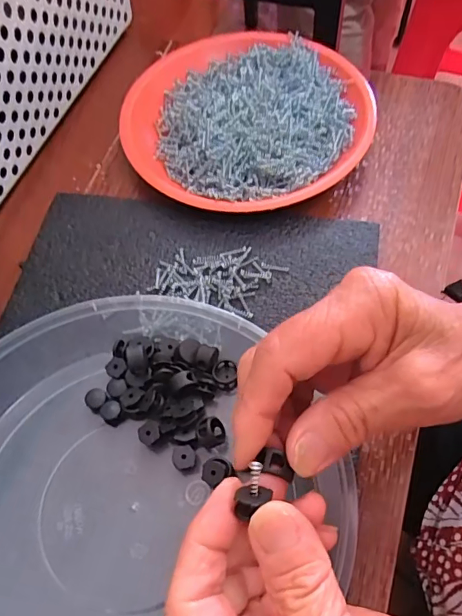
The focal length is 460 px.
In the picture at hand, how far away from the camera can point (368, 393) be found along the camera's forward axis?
0.559 ft

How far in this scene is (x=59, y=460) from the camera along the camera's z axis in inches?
10.65

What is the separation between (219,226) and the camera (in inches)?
14.18

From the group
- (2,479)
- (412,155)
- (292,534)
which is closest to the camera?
(292,534)

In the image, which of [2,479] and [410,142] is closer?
[2,479]

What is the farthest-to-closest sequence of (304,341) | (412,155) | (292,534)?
(412,155), (304,341), (292,534)

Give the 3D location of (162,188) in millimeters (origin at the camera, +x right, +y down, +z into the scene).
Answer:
(-48, -80, 364)

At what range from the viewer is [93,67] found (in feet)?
1.533

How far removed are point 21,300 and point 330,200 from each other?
0.234 metres

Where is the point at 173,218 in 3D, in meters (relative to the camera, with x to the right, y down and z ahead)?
(-0.041, -0.059, 0.366)

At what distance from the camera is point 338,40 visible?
2.565 ft

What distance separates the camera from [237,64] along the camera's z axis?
428 millimetres

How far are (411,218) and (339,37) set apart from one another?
20.98 inches

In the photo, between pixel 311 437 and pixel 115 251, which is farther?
pixel 115 251

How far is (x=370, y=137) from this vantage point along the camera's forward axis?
14.75 inches

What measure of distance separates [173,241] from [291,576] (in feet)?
0.860

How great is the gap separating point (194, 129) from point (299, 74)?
9.5cm

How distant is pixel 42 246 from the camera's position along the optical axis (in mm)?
366

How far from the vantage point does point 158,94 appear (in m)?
0.431

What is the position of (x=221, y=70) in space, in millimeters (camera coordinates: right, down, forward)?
(-5, -188, 433)

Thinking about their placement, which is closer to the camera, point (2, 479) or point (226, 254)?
point (2, 479)

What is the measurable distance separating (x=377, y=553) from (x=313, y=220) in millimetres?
233

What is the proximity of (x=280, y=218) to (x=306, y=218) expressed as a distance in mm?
19
